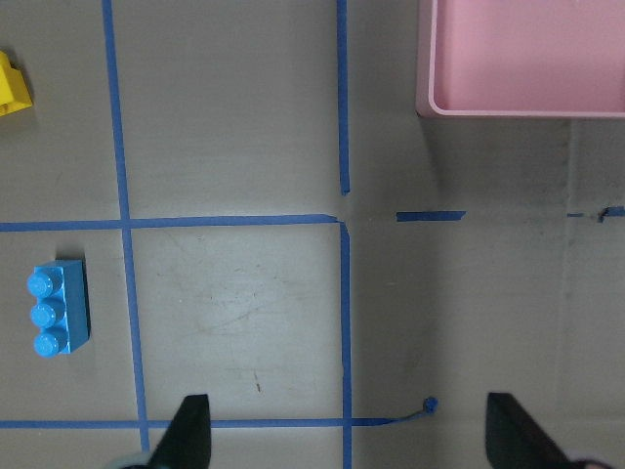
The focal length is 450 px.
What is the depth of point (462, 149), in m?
0.476
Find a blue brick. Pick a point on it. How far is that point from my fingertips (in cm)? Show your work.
Where the fingertips would meet: at (350, 398), depth ≈ 16.0 cm
Blue brick: at (60, 311), depth ≈ 47.8 cm
Forward = object depth − fingertip depth = 47.8 − 16.0 = 31.8 cm
Right of the fingertips ≈ -28.4 cm
Down from the fingertips ≈ 2.4 cm
Distance = √(forward² + right² + down²) = √(31.8² + (-28.4)² + 2.4²) = 42.7 cm
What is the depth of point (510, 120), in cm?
47.2
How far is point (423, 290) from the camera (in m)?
0.501
